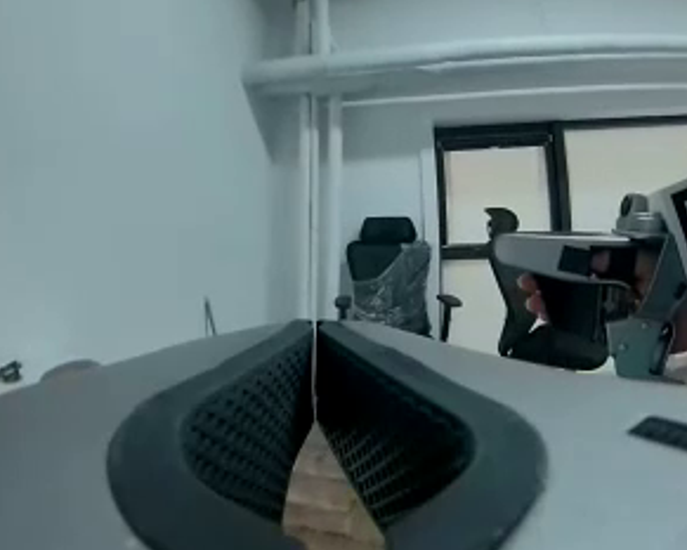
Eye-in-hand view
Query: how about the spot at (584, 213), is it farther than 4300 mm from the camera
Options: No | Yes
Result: No
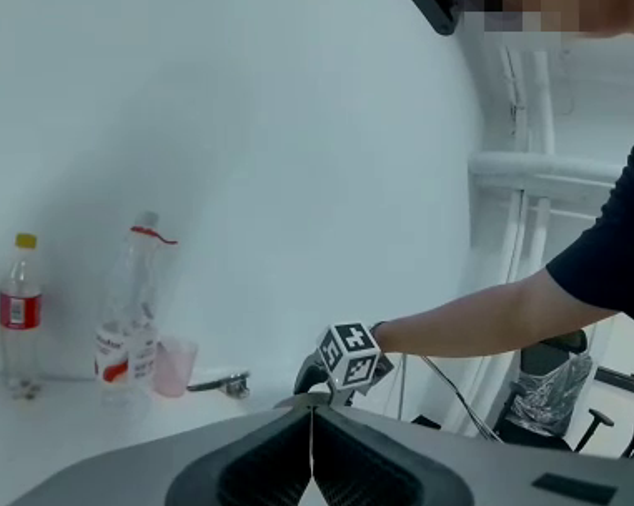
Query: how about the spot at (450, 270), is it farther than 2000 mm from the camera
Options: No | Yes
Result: No
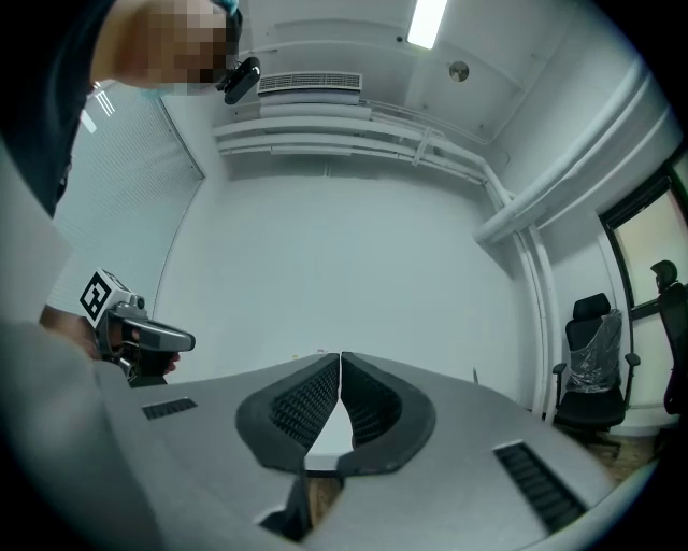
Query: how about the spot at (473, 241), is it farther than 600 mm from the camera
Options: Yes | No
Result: Yes
